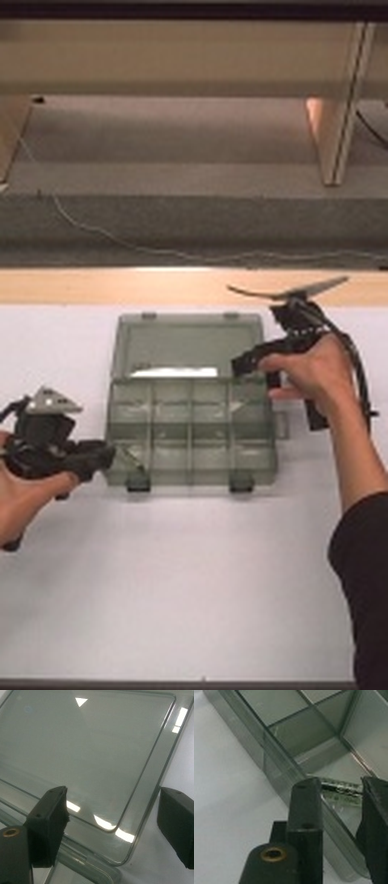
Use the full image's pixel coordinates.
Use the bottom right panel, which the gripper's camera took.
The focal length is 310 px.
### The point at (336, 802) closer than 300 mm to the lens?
yes

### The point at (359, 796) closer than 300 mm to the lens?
yes

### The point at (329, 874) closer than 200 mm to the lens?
yes

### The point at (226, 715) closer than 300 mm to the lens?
yes

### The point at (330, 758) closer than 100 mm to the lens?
no

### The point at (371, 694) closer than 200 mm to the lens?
yes

